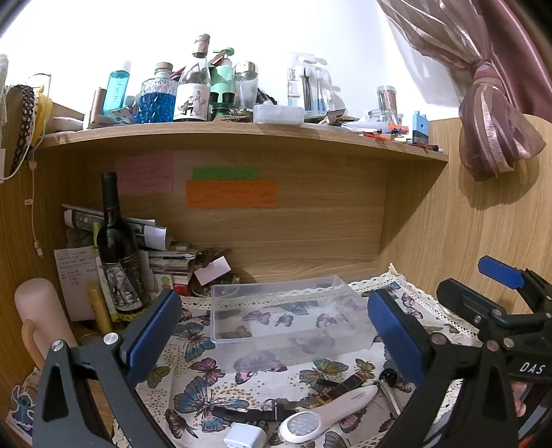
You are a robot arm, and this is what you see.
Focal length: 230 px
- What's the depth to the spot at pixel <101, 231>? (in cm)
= 27.0
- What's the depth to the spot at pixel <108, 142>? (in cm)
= 25.0
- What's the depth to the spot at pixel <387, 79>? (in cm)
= 52.8
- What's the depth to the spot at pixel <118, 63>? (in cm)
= 26.2
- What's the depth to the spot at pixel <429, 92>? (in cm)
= 41.0
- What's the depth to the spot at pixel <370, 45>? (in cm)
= 49.0
